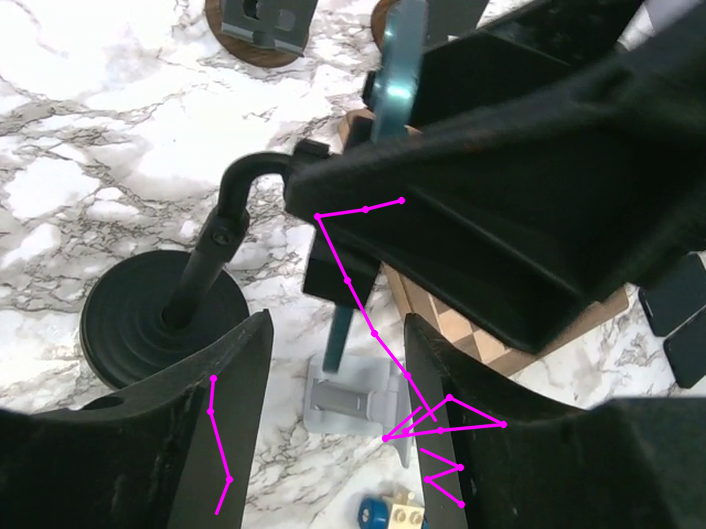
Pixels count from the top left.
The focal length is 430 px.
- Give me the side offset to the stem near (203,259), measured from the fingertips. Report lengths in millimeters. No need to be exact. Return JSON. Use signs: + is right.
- {"right_mm": -68}
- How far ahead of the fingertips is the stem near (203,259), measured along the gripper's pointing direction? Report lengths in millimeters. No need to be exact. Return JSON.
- {"value_mm": 57}
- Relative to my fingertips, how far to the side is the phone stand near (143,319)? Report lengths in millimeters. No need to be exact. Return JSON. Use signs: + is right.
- {"right_mm": -143}
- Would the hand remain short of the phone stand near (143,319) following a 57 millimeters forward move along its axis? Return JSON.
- {"value": true}
